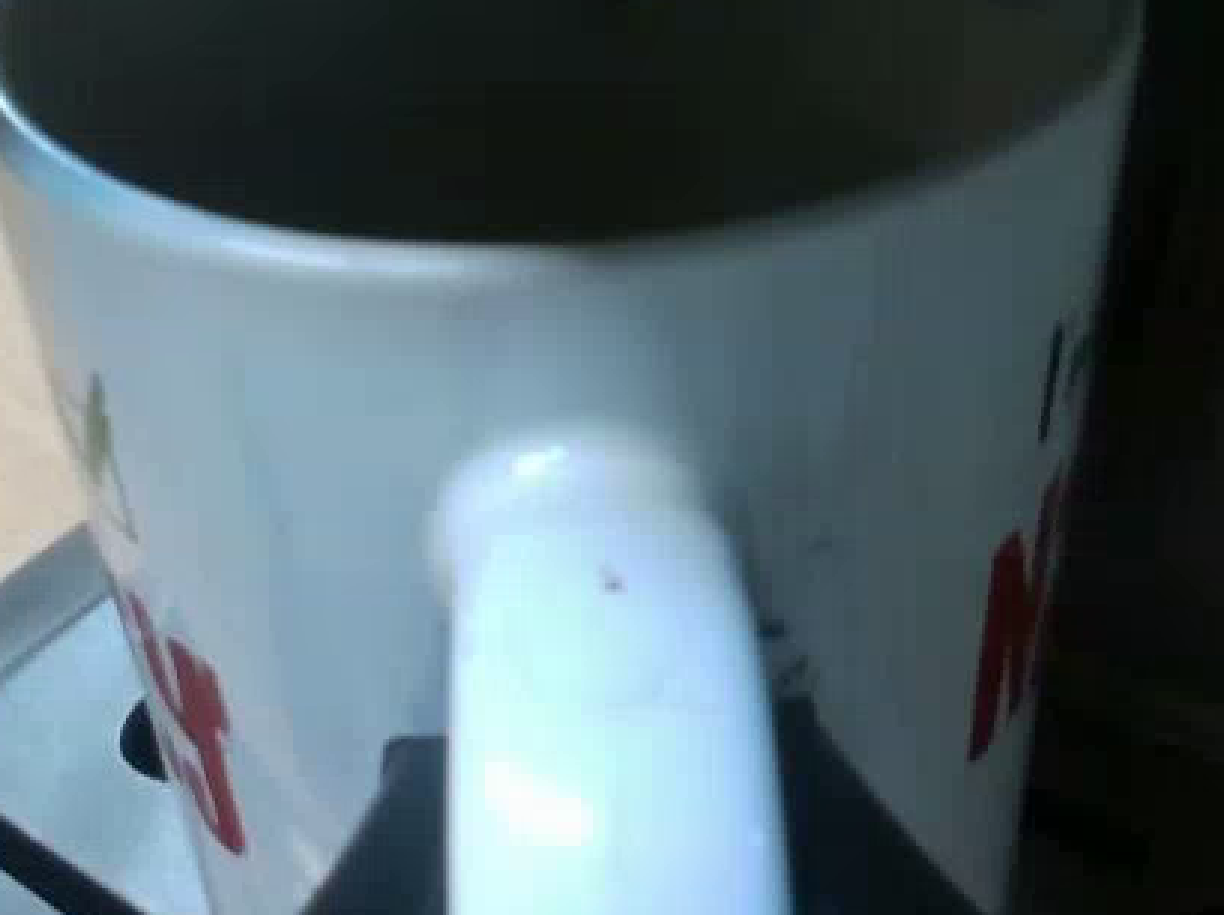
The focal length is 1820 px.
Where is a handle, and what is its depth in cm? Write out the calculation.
Location: (617, 847)
Endpoints: (449, 790), (775, 778)
Apparent size = sqrt((775 - 449)^2 + (790 - 778)^2) = 326 px
Real size ≈ 1.6 cm
Depth = focal length * real size / apparent size = 1820 * 1.6 / 326 = 8.9 cm
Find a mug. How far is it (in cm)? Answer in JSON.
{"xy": [591, 354], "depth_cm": 11.2}
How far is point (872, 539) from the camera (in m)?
0.126
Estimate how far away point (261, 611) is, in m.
0.128
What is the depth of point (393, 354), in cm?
11.1
